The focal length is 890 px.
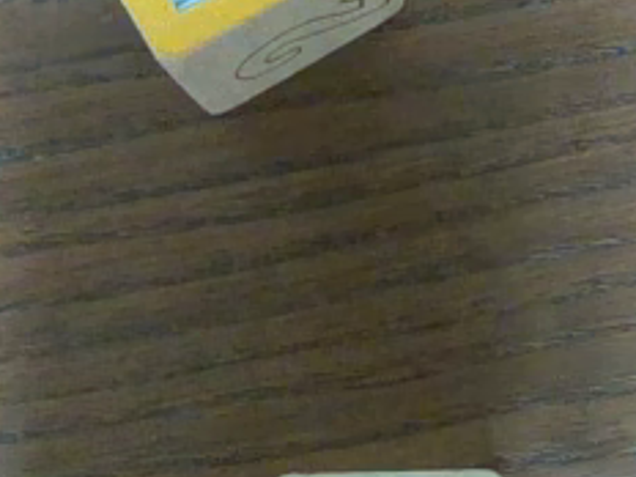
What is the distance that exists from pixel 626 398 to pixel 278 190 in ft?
0.171

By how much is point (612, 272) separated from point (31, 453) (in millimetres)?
78

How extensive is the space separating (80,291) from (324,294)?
3.1 centimetres

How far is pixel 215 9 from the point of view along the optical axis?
0.284 feet

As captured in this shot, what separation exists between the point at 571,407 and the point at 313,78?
5.4 centimetres

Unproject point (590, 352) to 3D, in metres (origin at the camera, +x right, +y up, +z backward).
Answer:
(0.035, -0.015, -0.112)

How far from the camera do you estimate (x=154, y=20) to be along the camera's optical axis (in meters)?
0.087

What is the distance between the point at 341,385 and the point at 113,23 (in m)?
0.054

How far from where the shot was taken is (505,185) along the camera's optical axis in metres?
0.114

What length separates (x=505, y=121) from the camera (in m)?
0.114

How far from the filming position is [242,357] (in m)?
0.115

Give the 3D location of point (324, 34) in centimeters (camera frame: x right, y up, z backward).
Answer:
(0.1, 2.3, -10.5)

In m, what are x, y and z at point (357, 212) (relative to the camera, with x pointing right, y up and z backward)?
(0.005, 0.003, -0.115)

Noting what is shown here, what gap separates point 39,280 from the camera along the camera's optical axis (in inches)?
4.57

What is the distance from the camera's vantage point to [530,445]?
11.2 cm

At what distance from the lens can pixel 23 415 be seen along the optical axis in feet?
0.379

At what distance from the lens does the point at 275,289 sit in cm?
11.5
